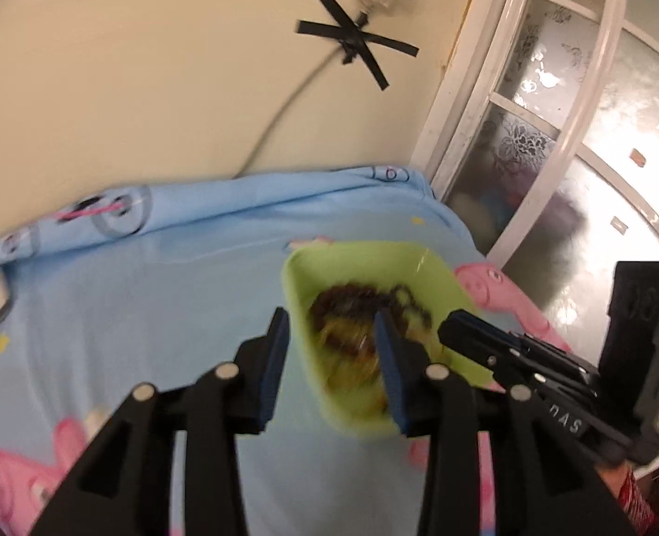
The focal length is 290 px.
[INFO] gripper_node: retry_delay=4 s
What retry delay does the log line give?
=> 4 s
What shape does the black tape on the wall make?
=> A cross or star shape
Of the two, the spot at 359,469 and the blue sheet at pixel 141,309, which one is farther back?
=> blue sheet at pixel 141,309
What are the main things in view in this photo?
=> Green tray with dark items, blue patterned sheet, black grippers, wall with tape and cable, glass-paned door or window
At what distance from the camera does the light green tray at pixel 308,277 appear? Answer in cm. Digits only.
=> 26.6
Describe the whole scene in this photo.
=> A light green tray holding a tangle of dark and yellowish items sits on a blue sheet printed with pink cartoon figures. Black gripper jaws reach in from the bottom, and another black device enters from the right. Behind them are a cream wall with black tape and a cable, and a white-framed door or window with patterned glass.
